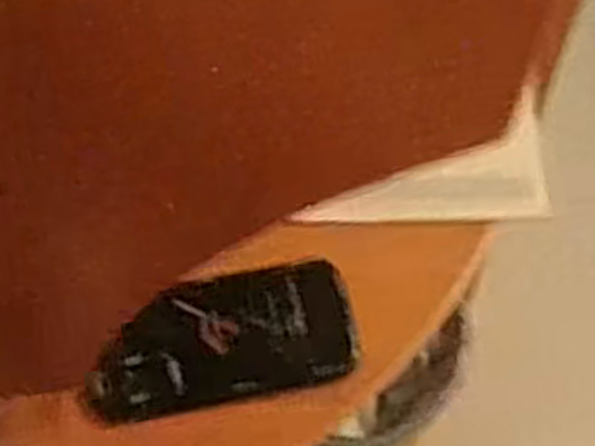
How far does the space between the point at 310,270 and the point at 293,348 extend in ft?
0.161

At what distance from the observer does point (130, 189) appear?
75.5cm

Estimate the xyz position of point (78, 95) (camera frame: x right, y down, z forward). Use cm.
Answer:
(-14.4, -8.4, 72.1)

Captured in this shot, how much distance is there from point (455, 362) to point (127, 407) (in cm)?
51.1

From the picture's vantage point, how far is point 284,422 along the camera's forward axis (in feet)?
2.150

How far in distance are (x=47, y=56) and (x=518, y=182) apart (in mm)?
314

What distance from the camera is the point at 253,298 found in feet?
2.169

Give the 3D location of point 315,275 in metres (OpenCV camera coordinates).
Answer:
(0.011, 0.033, 0.669)

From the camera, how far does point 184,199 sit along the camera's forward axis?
0.775m

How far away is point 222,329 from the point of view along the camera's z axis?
2.147ft

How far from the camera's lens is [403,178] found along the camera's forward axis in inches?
28.90

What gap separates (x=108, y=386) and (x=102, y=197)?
159 mm

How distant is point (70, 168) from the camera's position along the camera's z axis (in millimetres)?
731

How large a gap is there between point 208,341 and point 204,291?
3.1 cm

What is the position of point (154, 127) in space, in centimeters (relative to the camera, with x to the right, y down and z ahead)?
(-9.8, -6.6, 75.3)

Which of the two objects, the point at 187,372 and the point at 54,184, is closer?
the point at 187,372

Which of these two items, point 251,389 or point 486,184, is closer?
point 251,389

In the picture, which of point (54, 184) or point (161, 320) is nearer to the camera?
point (161, 320)

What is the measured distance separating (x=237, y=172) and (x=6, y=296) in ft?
0.617

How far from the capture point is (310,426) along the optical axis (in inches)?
26.05

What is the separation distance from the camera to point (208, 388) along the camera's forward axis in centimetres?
64.6
